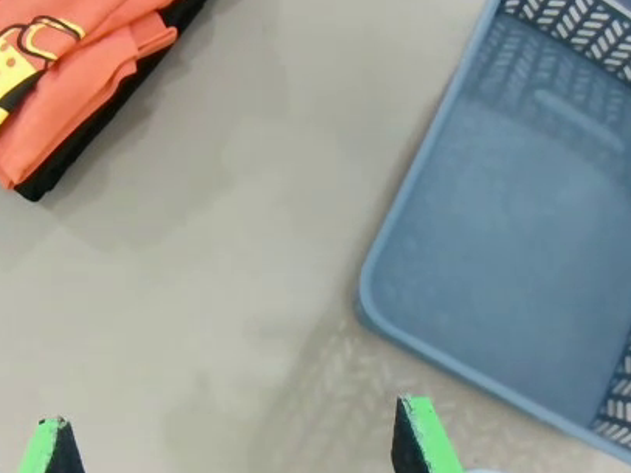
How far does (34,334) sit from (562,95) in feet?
1.440

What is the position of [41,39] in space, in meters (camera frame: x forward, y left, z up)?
(0.311, 0.169, 0.127)

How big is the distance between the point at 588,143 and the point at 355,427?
0.279 meters

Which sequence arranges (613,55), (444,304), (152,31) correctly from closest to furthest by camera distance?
(152,31) < (444,304) < (613,55)

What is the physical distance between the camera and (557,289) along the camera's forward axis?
0.384m

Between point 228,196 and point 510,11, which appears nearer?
point 228,196

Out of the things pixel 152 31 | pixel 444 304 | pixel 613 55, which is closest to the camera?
pixel 152 31

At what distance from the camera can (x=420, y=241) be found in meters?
0.384

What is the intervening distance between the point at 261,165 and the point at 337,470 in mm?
215

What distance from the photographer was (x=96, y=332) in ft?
1.193

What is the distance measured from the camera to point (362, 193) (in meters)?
0.392

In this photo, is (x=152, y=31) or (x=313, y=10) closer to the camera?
(x=152, y=31)

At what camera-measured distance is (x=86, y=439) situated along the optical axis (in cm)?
34.9

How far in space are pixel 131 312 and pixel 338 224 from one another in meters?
0.154

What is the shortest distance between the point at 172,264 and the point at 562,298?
0.911ft

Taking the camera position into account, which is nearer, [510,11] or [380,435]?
[380,435]

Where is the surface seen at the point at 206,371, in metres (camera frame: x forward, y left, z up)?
(0.363, 0.071, -0.089)

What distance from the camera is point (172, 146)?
392mm

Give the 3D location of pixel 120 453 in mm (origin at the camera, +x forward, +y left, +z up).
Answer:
(348, 131, -147)

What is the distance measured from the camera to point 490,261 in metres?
0.385

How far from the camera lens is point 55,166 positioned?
0.350 metres

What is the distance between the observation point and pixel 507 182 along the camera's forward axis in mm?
397

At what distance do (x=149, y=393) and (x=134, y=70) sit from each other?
211 millimetres
